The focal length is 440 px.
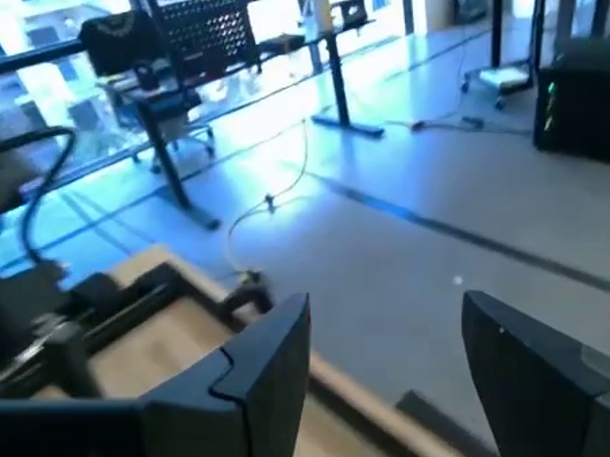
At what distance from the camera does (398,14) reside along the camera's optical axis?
4788mm

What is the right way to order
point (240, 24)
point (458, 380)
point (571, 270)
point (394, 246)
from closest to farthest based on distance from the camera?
point (458, 380) < point (571, 270) < point (394, 246) < point (240, 24)

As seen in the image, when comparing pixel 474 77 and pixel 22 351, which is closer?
pixel 22 351

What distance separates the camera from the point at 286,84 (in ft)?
12.988

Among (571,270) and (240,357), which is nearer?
(240,357)

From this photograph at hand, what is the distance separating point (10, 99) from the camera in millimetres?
3326

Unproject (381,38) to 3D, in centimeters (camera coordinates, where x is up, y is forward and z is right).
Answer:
(211.0, 481.4, 85.3)

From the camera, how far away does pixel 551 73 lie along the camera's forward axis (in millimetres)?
2289

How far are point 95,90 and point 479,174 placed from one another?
9.540 feet

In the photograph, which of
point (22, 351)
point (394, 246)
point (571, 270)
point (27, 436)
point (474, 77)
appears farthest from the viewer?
point (474, 77)

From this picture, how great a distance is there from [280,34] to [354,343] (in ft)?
6.132

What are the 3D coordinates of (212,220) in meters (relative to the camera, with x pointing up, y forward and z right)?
(0.047, 2.651, -0.533)

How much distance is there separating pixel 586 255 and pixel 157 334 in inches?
70.73

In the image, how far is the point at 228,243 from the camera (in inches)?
95.52

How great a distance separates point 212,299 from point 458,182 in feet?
6.840

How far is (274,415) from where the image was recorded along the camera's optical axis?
7.3 cm

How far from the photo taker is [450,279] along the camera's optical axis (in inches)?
71.81

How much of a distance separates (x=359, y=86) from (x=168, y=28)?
2.318 m

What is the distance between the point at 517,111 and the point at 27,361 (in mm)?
3325

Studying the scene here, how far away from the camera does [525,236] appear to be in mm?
1939

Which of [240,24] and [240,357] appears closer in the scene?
[240,357]

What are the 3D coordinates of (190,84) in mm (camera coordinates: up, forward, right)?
(727, 2287, -567)

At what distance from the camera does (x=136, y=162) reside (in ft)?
12.060
